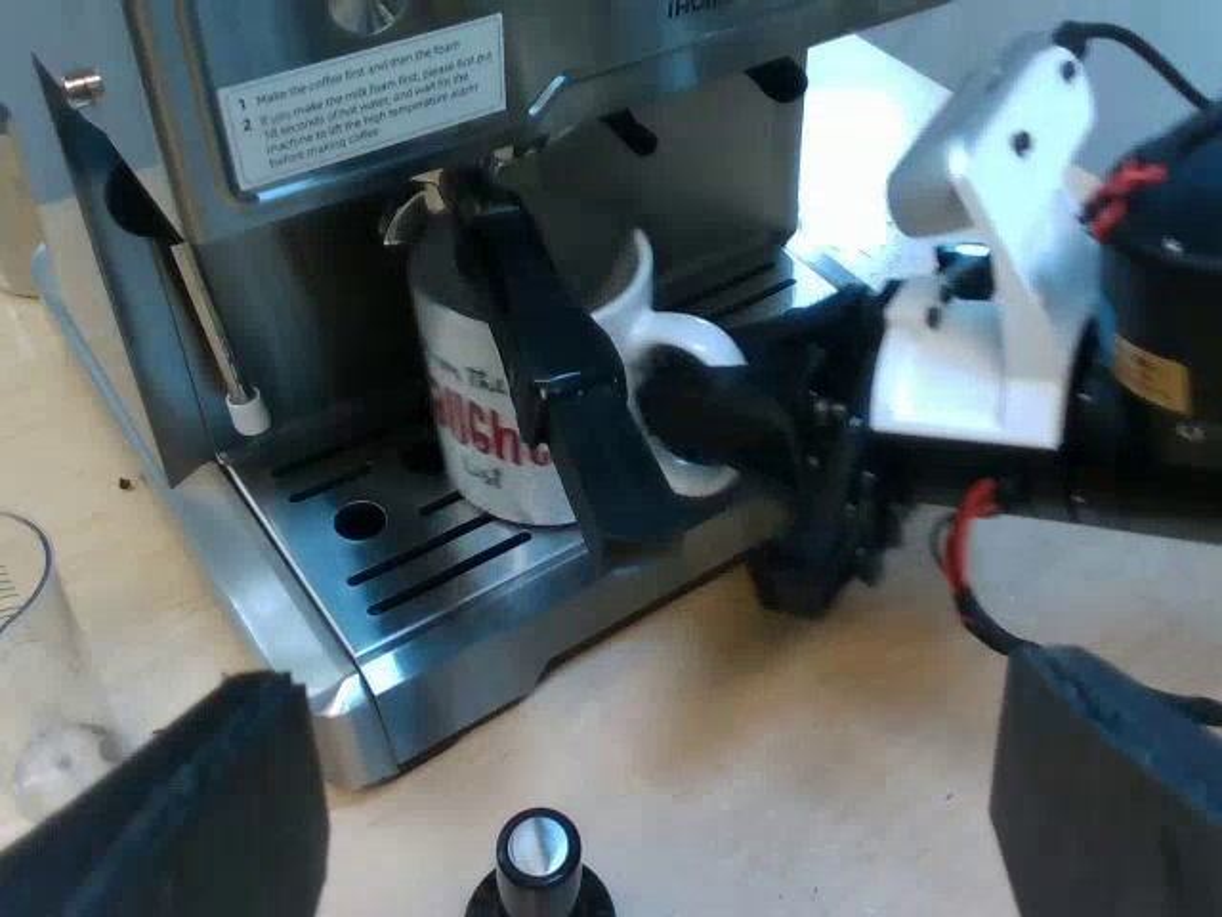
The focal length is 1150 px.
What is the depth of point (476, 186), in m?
0.326
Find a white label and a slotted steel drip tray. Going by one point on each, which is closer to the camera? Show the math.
White label: at (363, 96), depth ≈ 25.8 cm
Slotted steel drip tray: at (411, 575), depth ≈ 41.3 cm
Compare the depths: 25.8 < 41.3
Closer to the camera: white label
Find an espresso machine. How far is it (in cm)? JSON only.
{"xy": [306, 230], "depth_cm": 39.8}
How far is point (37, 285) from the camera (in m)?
0.534
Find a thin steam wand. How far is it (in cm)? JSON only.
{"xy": [205, 316], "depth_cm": 38.5}
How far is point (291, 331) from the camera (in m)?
0.419
